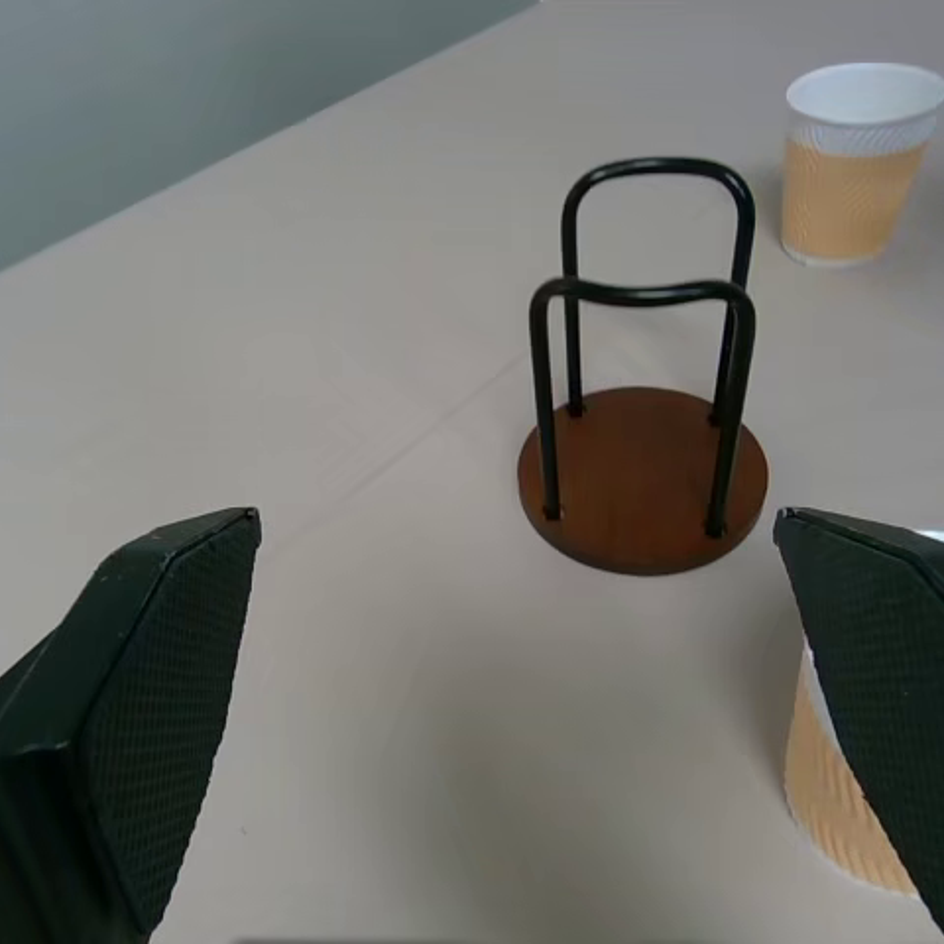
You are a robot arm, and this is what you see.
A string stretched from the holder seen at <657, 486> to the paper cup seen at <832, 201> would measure 19.2 cm.
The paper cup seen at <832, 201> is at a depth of 38.8 cm.
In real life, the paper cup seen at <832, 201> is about 10.1 cm long.
